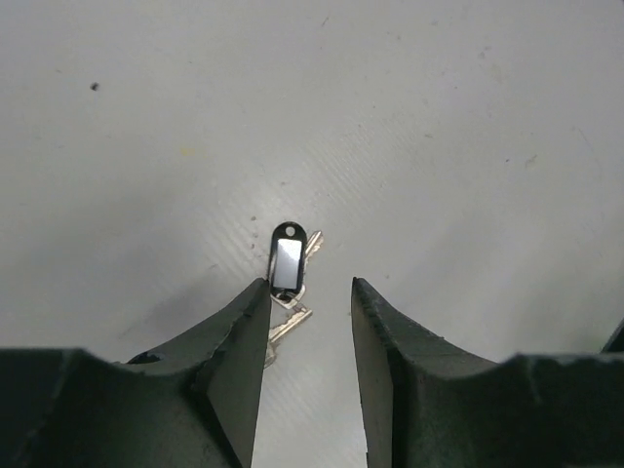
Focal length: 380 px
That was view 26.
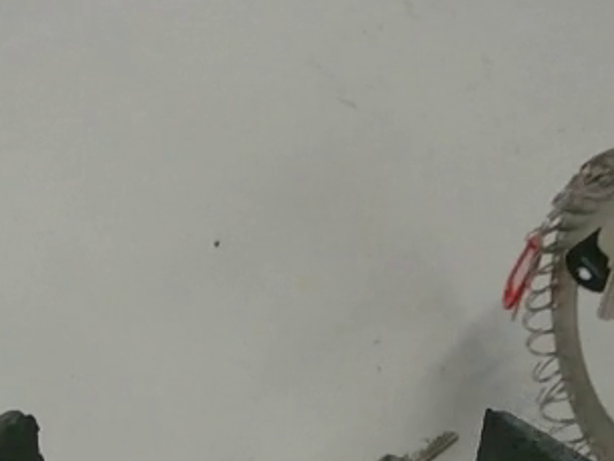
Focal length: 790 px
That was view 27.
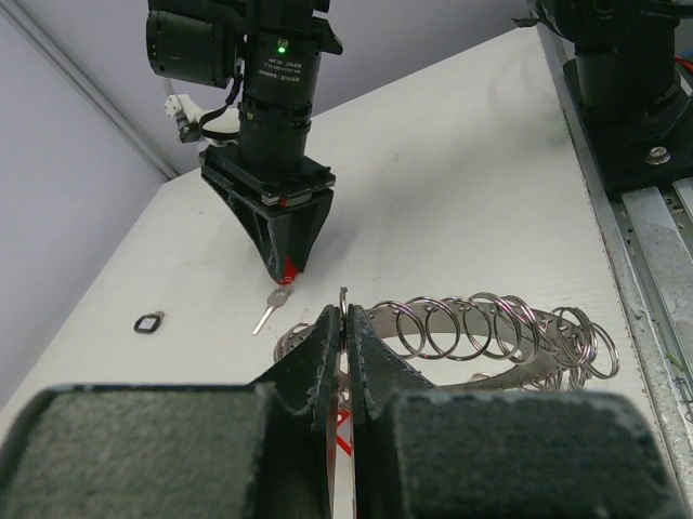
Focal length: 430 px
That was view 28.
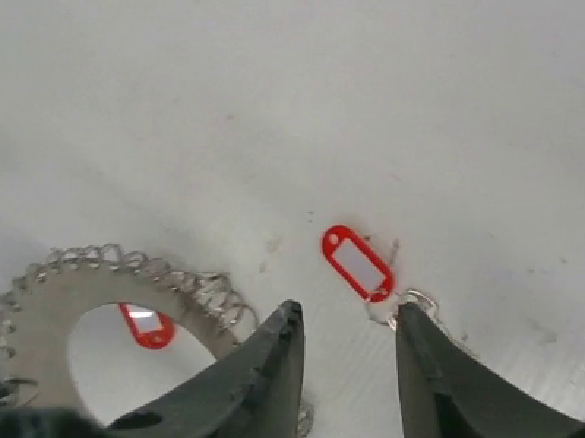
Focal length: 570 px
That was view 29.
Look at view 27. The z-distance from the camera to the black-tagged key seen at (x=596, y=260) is 32.8 cm.
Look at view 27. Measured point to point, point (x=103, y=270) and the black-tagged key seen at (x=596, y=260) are 27.6 cm apart.
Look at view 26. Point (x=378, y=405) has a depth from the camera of 8.6 cm.
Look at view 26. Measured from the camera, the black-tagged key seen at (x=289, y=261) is 23.8 cm away.
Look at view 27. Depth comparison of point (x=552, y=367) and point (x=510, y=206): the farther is point (x=510, y=206).
